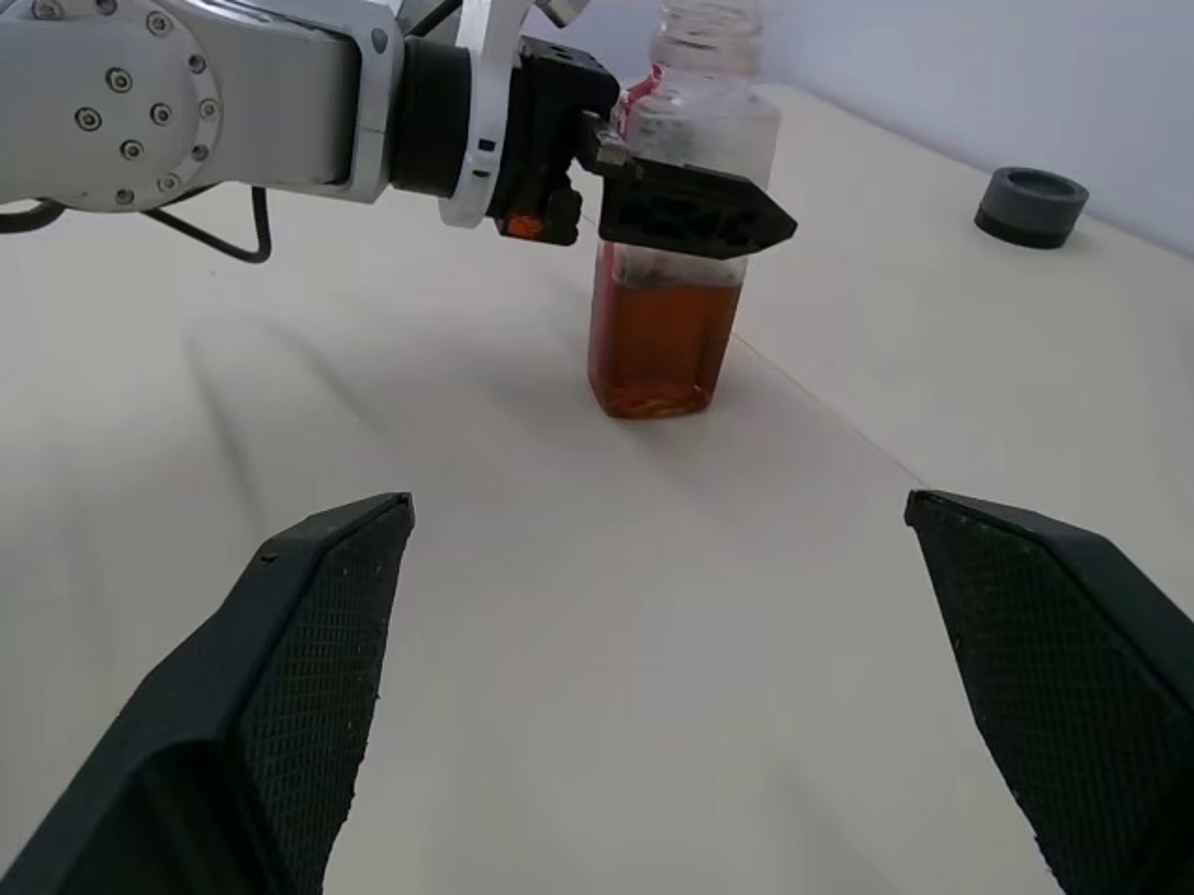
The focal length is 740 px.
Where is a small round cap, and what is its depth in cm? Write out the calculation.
Location: (1030, 206)
Edge pixels: (987, 189), (1073, 226)
Apparent size = √((1073 − 987)² + (226 − 189)²) = 94 px
Physical size ≈ 6.4 cm
Distance from the camera = focal length × physical size / apparent size = 740 × 6.4 / 94 = 50.4 cm
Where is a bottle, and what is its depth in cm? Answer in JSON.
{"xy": [665, 306], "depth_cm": 29.5}
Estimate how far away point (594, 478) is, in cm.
28.9
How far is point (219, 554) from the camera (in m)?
0.246
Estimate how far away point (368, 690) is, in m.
0.084
